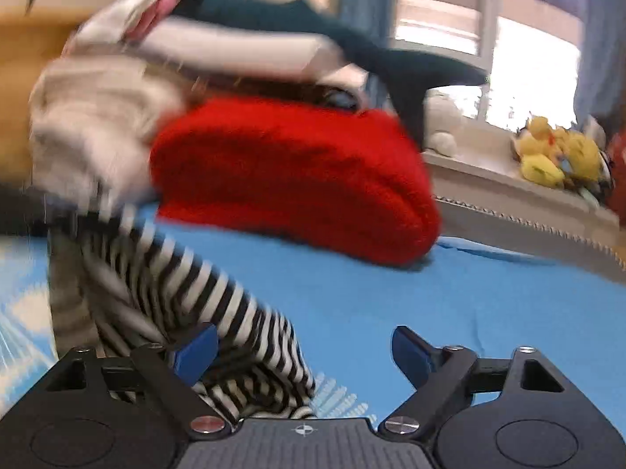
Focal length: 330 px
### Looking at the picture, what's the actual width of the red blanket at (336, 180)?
Approx. 25.0cm

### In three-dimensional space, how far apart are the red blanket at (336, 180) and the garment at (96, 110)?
Approx. 65.2cm

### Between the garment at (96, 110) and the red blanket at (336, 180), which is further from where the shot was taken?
The garment

